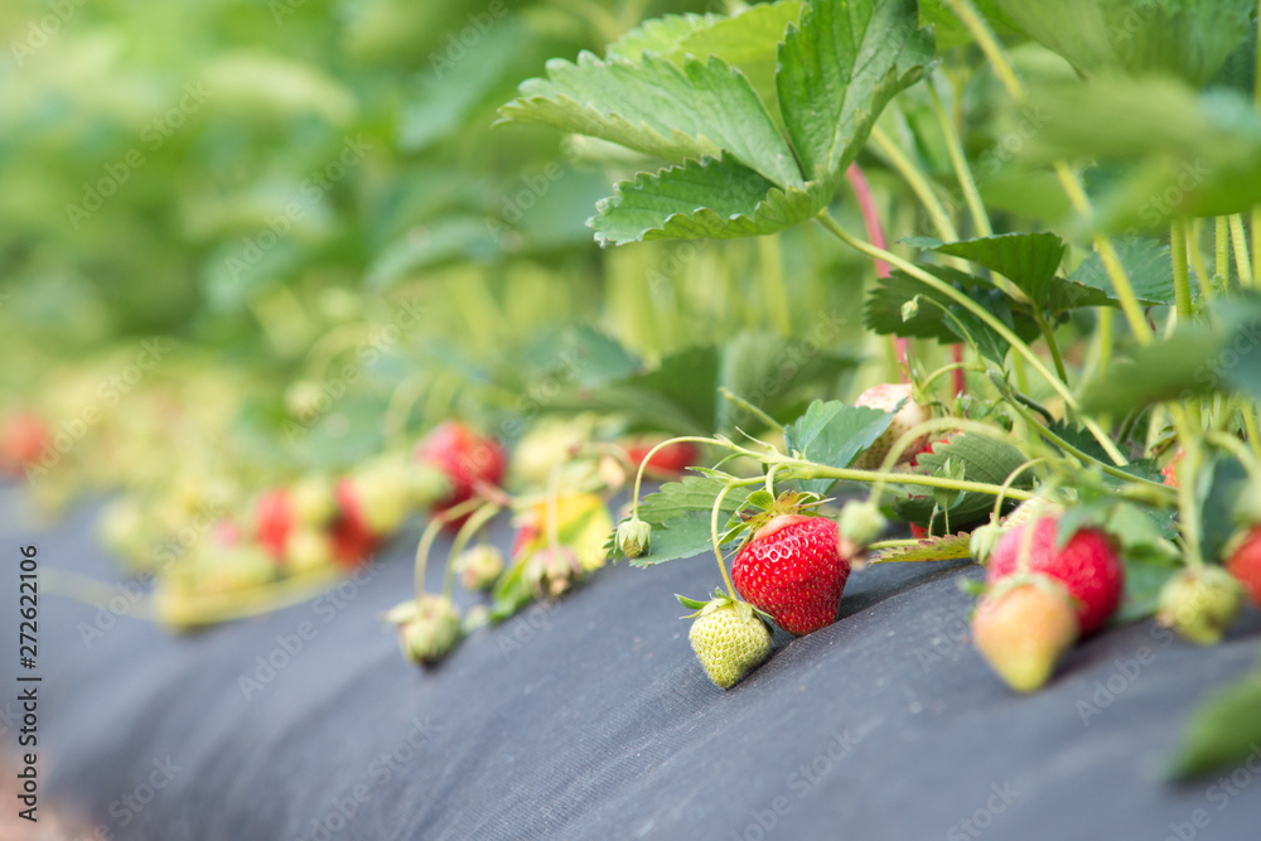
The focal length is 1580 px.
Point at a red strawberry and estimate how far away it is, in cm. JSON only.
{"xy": [1067, 566], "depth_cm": 32.5}
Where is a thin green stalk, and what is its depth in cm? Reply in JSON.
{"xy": [981, 315], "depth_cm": 39.4}
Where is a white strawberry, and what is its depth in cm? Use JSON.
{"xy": [895, 428], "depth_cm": 42.9}
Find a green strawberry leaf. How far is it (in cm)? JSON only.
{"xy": [661, 111], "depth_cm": 40.5}
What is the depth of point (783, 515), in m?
0.394
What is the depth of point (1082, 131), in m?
0.292
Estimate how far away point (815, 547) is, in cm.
38.2
